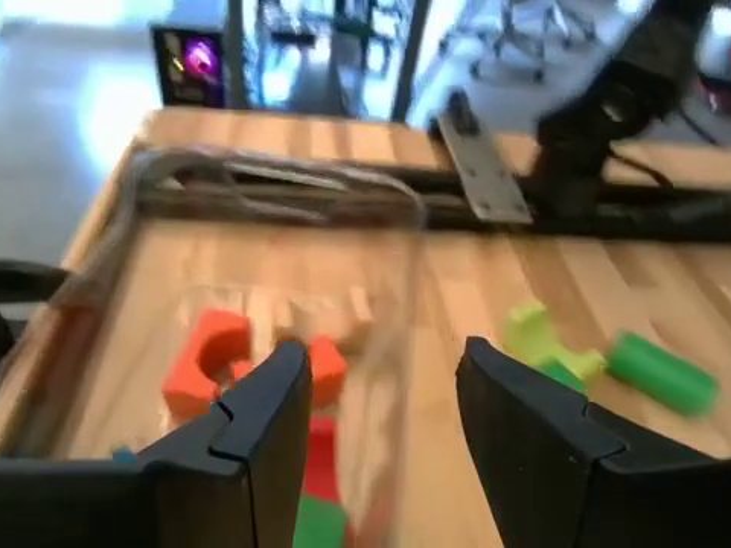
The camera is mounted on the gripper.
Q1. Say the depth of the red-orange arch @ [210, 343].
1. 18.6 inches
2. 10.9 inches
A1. 2

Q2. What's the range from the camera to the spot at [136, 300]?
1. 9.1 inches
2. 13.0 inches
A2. 2

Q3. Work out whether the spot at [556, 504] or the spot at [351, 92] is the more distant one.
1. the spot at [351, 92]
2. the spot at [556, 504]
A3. 1

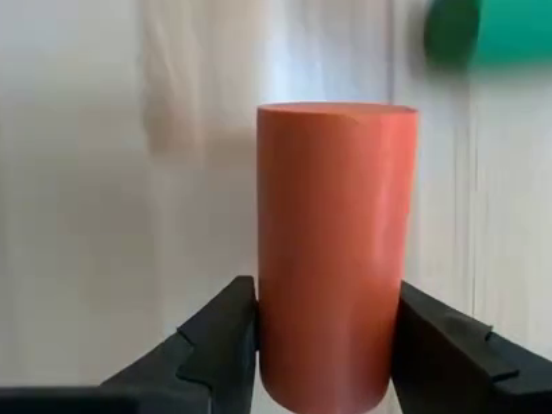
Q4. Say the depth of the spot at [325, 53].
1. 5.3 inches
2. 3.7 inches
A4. 1

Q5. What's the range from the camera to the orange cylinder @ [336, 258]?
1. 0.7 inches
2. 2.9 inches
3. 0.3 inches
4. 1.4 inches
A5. 2

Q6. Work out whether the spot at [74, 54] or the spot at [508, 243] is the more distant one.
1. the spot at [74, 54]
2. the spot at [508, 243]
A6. 2

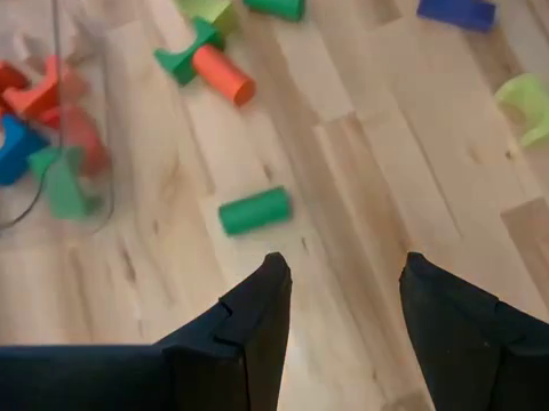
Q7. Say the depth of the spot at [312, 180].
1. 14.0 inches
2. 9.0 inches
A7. 1

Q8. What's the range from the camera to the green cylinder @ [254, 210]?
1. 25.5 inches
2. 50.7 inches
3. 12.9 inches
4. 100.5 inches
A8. 3

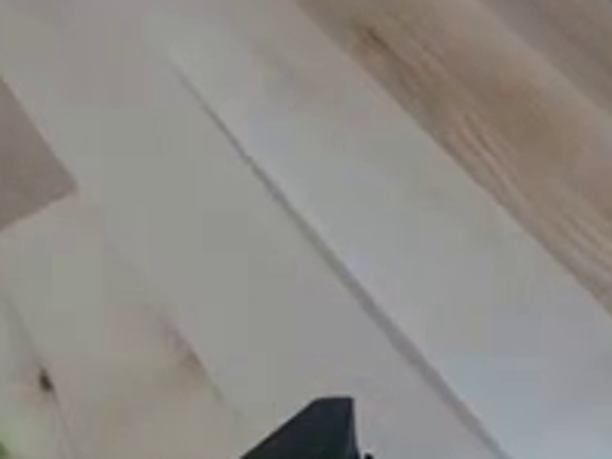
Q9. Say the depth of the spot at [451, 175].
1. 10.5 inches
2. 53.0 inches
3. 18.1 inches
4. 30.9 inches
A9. 1

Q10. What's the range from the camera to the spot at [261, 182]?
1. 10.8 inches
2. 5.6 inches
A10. 1

